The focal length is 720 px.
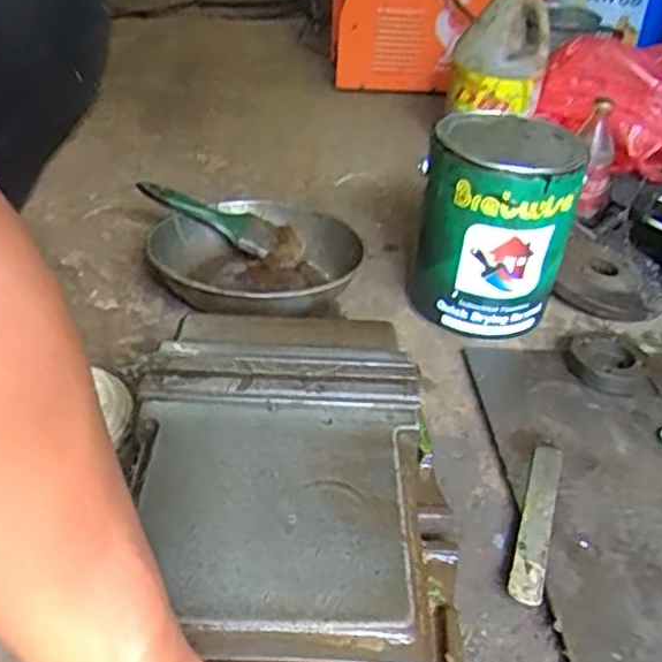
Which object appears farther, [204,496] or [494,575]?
[494,575]

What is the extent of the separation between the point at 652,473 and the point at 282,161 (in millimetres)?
821

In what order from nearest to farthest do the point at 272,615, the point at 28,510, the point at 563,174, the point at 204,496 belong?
1. the point at 28,510
2. the point at 272,615
3. the point at 204,496
4. the point at 563,174

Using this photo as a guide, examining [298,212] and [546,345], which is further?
[298,212]

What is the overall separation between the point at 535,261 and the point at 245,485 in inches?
17.49

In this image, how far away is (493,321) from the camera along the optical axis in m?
0.81

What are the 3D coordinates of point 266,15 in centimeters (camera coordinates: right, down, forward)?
(-17.7, -86.5, 196.1)

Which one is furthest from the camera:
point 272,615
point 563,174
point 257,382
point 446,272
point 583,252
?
point 583,252

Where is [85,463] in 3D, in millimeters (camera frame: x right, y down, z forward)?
(-87, 47, 256)

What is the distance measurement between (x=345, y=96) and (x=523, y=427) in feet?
3.16

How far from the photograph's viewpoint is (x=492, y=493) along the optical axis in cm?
63.5

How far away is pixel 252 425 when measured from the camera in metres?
0.50

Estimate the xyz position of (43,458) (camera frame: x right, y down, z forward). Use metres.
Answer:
(-0.097, 0.043, 0.244)

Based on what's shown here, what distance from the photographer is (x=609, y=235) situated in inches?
38.54

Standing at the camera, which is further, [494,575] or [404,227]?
[404,227]

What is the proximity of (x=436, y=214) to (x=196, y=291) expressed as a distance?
273 millimetres

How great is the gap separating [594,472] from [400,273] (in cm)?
39.0

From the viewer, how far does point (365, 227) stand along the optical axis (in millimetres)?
1049

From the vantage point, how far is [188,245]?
0.94m

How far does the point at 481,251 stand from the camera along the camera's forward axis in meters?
0.76

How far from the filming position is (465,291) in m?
0.79

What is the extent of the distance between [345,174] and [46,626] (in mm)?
998

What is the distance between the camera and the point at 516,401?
73.0 centimetres
